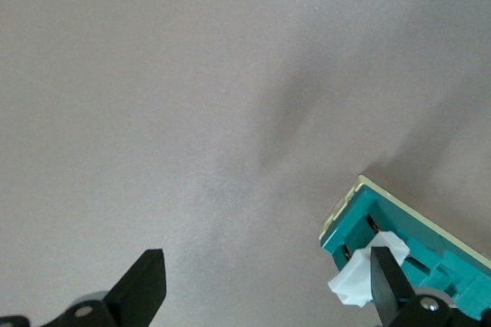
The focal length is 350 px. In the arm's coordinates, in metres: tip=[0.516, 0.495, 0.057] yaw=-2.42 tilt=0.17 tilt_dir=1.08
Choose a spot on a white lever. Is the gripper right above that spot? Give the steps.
White lever: at (354, 280)
Spot straight below the gripper: (287, 205)
Error right in the picture: about 0.040 m
Error up in the picture: about -0.014 m
Picture right, in the arm's axes = (cos(yaw), sin(yaw)) = (cos(-2.42), sin(-2.42)) = (-0.751, -0.661)
Picture up, in the arm's axes = (-sin(yaw), cos(yaw)) = (0.661, -0.751)
Move = error right * picture right + error up * picture up = 0.040 * (-0.751, -0.661) + (-0.014) * (0.661, -0.751) = (-0.039, -0.016) m
Goal = tip + move = (0.516, 0.495) + (-0.039, -0.016) = (0.477, 0.479) m
Distance to move = sqrt((-0.039)^2 + (-0.016)^2) = 0.042 m
Lined up (within 0.02 m)? 0.042 >= 0.02, so no
